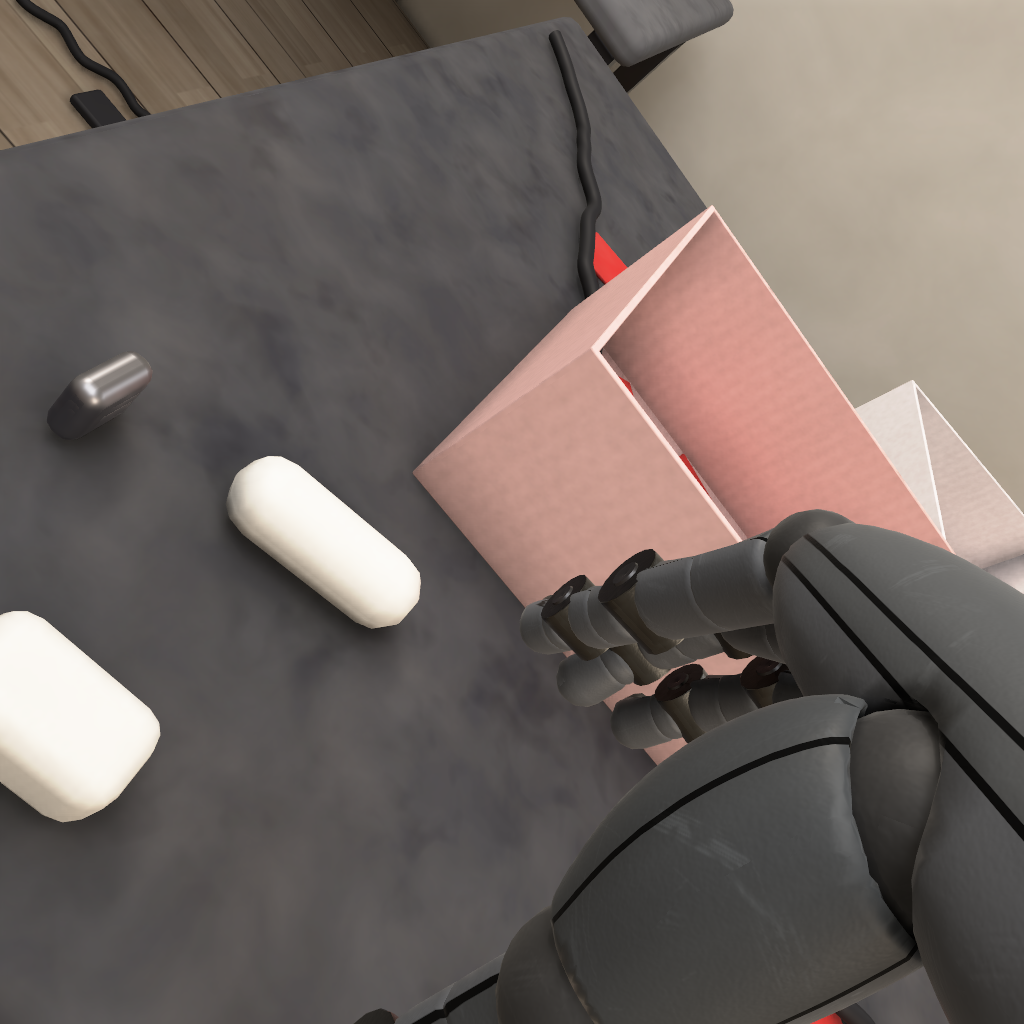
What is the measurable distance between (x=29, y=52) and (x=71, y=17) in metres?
0.135

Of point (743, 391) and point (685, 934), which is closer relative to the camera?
point (685, 934)

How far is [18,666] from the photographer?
0.789ft

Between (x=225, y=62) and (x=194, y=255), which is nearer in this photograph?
(x=194, y=255)

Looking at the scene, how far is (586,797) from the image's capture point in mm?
427

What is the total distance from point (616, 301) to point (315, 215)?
16.5 centimetres

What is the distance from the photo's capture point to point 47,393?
0.317 meters

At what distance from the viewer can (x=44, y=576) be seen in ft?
0.952

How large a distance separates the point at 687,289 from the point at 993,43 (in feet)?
5.451

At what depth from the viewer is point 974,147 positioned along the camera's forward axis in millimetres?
1867

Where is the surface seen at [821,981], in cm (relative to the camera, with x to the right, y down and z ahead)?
(2.6, 3.9, 7.3)

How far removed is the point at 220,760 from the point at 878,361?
85.29 inches

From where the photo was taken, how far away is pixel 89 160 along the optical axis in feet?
1.228

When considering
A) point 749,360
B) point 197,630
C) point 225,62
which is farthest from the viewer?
point 225,62

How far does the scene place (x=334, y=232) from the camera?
1.540 ft

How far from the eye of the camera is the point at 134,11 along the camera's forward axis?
150.3cm

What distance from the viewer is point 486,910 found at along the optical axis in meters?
0.358

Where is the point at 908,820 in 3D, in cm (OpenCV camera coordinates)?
(3.2, 2.5, 7.1)

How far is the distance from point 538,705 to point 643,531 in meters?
0.102

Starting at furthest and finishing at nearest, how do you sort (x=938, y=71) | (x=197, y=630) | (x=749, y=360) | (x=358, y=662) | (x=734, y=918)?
(x=938, y=71)
(x=749, y=360)
(x=358, y=662)
(x=197, y=630)
(x=734, y=918)

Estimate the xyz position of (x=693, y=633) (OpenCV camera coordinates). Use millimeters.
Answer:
(29, 19, 142)

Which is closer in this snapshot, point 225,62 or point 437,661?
point 437,661

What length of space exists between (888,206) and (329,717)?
203.3 cm
